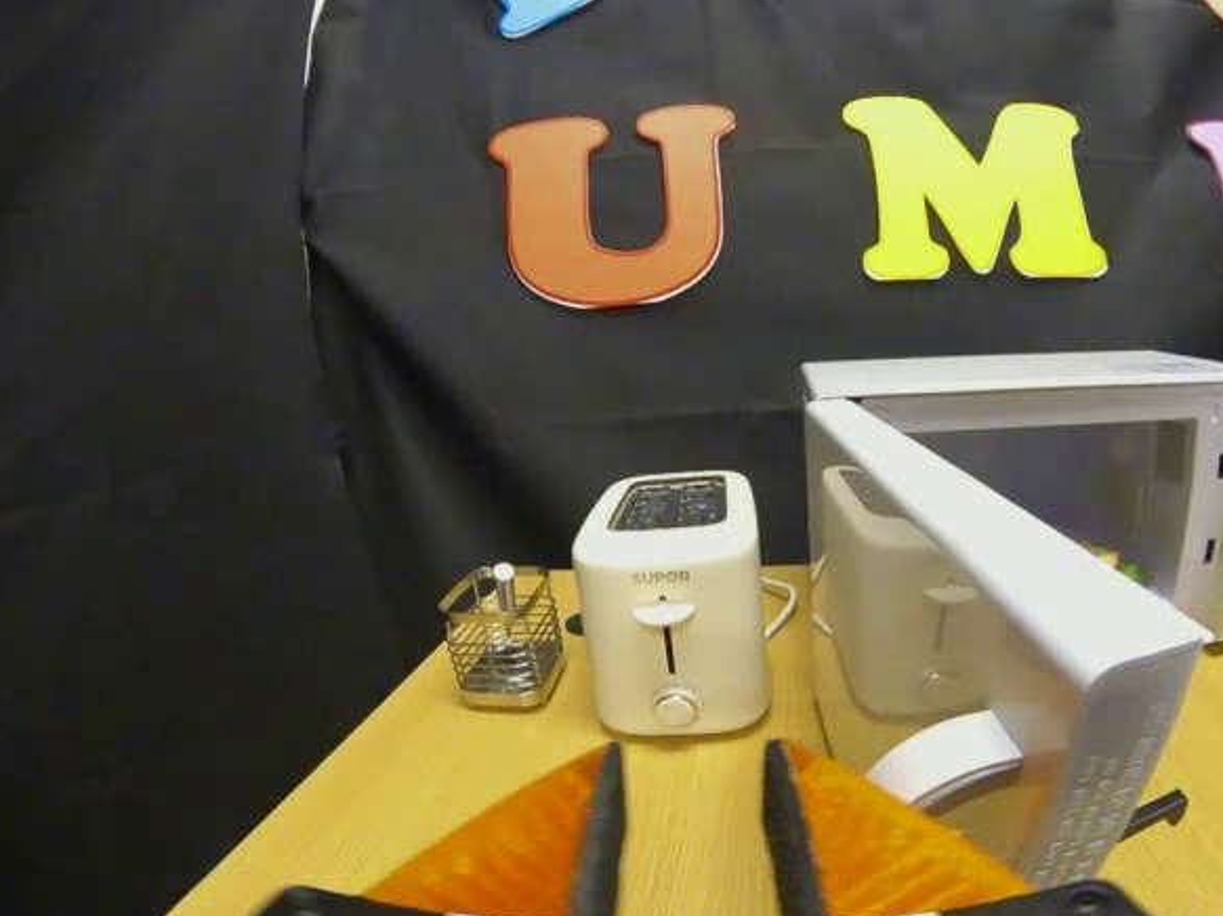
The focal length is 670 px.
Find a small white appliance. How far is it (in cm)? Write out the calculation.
Location: (669, 534)
Edge pixels: (581, 614), (758, 596)
Span in the image = sqrt((758 - 581)^2 + (614 - 596)^2) = 178 px
Real span ≈ 12.1 cm
Distance = focal length * real span / span in the image = 670 * 12.1 / 178 = 45.5 cm
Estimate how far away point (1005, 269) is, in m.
0.821
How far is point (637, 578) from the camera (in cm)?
42.7
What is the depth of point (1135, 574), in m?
0.521
